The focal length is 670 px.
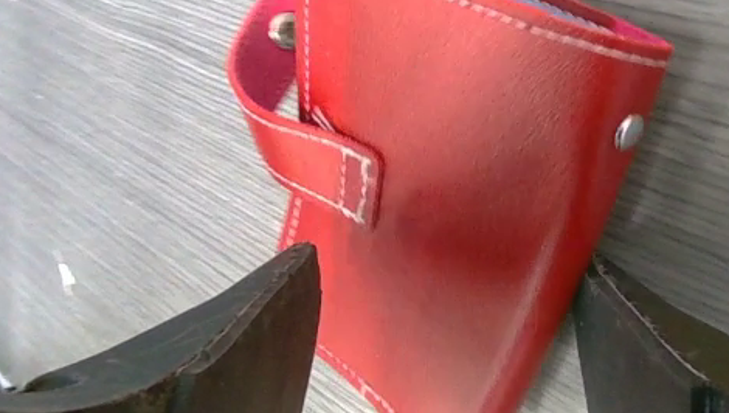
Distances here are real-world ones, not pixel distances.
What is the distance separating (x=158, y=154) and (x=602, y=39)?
191mm

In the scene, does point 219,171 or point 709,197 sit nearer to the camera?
point 709,197

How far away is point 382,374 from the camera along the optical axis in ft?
0.536

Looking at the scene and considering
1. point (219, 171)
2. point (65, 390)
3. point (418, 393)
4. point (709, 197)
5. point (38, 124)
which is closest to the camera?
point (65, 390)

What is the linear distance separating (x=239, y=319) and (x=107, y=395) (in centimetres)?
3.3

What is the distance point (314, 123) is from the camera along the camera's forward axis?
157mm

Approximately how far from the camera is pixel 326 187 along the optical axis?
15.7 cm

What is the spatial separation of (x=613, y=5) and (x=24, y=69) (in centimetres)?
28.3

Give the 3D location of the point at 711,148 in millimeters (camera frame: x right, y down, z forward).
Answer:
(68, -11, 123)

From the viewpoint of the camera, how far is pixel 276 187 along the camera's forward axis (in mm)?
217

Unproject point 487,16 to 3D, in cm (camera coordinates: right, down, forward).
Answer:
(2.2, -3.4, 11.9)

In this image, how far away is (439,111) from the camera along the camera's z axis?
0.132m

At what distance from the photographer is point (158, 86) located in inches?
9.93

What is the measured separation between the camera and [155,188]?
26.6 centimetres

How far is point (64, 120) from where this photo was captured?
30.7cm

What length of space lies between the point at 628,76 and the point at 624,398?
54 mm

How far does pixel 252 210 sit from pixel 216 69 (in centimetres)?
4.8

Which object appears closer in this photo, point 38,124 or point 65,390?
point 65,390

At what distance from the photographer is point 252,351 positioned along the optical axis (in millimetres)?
106

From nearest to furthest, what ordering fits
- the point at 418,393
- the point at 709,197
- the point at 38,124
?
the point at 709,197
the point at 418,393
the point at 38,124

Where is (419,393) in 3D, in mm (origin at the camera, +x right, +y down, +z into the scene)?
(13, 43, 156)

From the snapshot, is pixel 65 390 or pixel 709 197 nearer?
pixel 65 390

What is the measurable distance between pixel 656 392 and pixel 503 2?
0.230 ft
